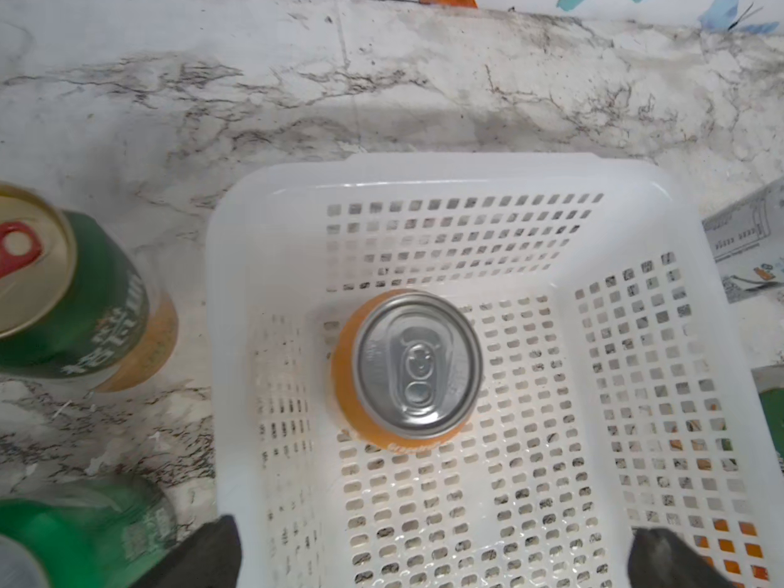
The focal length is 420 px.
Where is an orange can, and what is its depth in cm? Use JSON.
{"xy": [407, 352], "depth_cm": 16.6}
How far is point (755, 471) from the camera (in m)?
0.22
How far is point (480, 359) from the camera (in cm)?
17.4
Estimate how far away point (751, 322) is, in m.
0.39
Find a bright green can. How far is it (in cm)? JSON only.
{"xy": [6, 572], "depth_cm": 12.5}
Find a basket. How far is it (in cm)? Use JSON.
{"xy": [436, 561], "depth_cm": 26.2}
